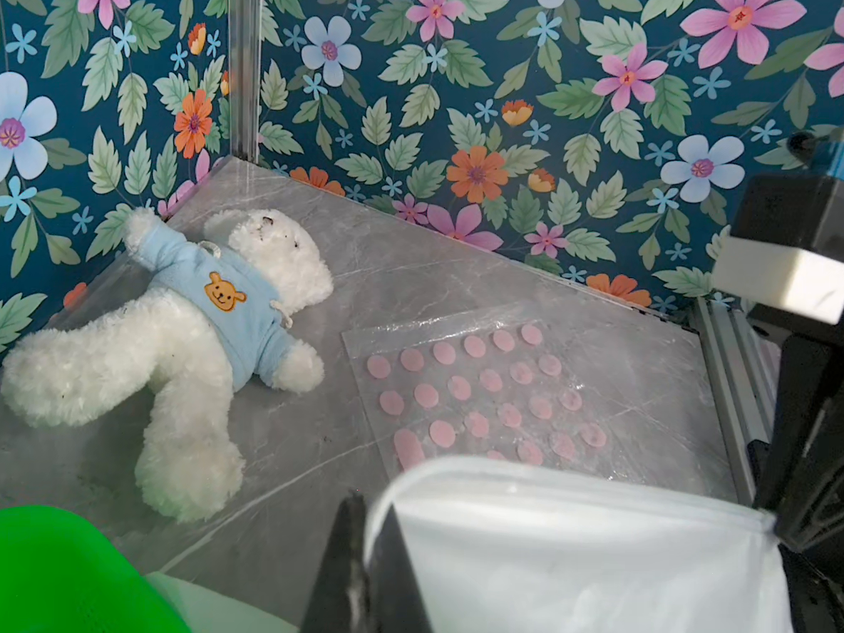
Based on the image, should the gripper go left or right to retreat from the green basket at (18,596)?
right
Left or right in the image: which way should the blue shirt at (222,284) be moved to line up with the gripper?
right
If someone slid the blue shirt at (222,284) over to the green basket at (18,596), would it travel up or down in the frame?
down
